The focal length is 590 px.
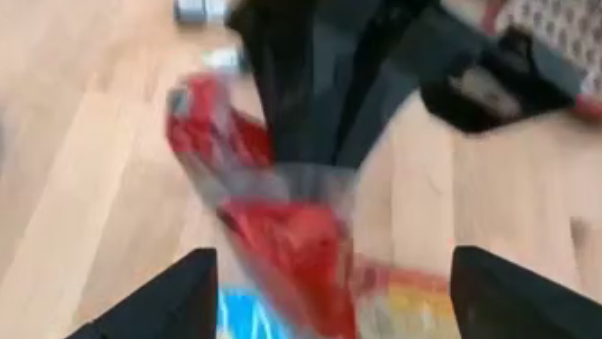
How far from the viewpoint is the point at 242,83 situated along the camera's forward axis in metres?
0.450

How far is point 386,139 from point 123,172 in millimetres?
198

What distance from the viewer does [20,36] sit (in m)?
0.430

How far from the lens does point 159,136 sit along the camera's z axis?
410mm

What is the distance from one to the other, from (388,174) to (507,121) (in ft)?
0.656

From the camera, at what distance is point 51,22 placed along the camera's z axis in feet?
1.455

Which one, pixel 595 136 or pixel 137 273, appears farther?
pixel 595 136

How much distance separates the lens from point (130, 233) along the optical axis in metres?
0.367

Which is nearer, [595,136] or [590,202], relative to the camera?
[590,202]

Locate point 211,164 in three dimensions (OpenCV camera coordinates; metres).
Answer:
(-0.026, -0.001, 0.166)

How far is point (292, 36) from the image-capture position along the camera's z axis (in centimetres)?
18.5

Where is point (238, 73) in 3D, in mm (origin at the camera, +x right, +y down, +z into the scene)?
(-49, -75, 452)

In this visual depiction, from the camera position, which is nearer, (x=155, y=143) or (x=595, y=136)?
(x=155, y=143)

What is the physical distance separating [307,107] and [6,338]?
0.249 m

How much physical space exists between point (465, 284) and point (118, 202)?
0.312 meters

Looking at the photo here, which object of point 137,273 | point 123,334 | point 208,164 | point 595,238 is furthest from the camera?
point 595,238

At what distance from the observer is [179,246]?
0.370 meters

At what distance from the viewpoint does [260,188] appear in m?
0.163

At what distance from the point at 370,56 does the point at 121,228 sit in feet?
0.784

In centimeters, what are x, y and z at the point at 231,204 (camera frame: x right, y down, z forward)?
(-1.9, 0.9, 15.7)

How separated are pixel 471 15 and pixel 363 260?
0.290m

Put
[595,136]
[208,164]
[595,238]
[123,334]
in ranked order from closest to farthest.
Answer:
[123,334], [208,164], [595,238], [595,136]

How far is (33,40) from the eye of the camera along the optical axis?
0.431 meters
